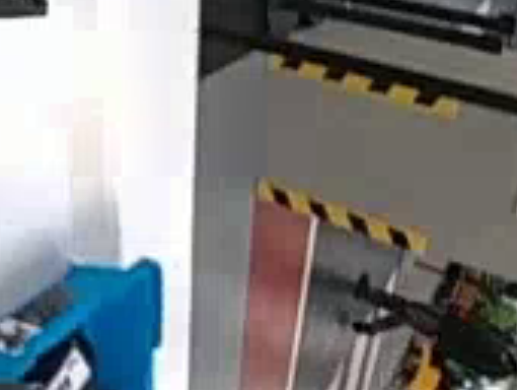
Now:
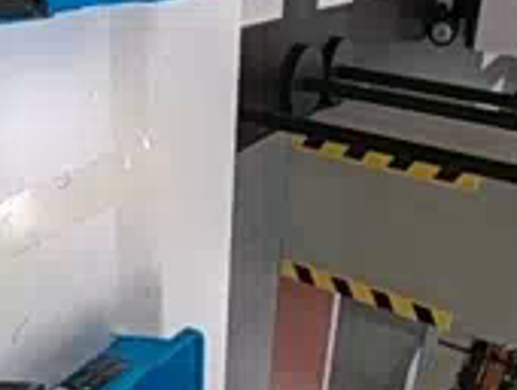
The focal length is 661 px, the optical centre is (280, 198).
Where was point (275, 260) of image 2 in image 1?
[250, 185]
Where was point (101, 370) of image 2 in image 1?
[53, 302]
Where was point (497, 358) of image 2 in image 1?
[471, 279]
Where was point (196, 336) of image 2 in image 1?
[153, 269]
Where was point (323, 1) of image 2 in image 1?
out of view
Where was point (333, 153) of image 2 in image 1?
[311, 75]
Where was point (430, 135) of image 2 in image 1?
[411, 58]
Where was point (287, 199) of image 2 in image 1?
[265, 121]
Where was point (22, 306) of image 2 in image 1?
out of view
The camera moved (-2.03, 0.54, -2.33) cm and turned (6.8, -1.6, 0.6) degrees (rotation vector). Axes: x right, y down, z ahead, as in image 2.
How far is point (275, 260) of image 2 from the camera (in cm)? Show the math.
Match in image 1: (250, 185)
Lens distortion: small
With the camera's turn undone = (250, 185) rotated by (-6.8, 1.6, -0.6) degrees = (269, 264)
Disparity in x = 269 - 275 = -6 px, too small to triangulate
Depth ~ 296.6 cm
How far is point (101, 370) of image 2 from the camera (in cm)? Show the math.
Match in image 1: (53, 302)
Lens distortion: small
With the camera's turn undone = (53, 302) rotated by (-6.8, 1.6, -0.6) degrees = (69, 385)
Disparity in x = 69 - 101 = -32 px
Pixels from centre = 69 - 280 = -211 px
Depth = (focal length * move right - pixels from centre * move ahead) / disparity = (661 * (-2.03) - (-211) * (-2.33)) / (-32) = (-1341.83 - 491.63) / (-32) = -1833.46 / (-32) = 57.3 cm
